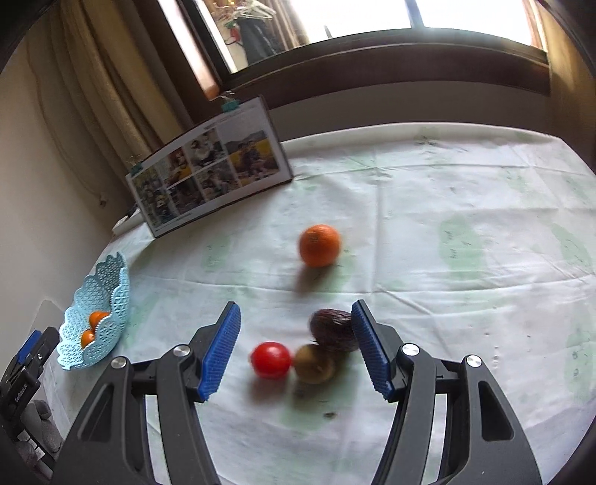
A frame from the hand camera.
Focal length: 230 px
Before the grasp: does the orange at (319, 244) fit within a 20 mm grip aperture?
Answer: no
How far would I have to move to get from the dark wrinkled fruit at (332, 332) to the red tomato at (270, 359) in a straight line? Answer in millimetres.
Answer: approx. 47 mm
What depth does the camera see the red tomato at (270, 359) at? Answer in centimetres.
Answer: approx. 13.9 cm
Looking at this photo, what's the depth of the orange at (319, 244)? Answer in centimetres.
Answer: approx. 19.0 cm
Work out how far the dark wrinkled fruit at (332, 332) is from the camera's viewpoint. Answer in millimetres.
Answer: approx. 127 mm
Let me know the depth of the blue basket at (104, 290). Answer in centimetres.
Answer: approx. 30.2 cm
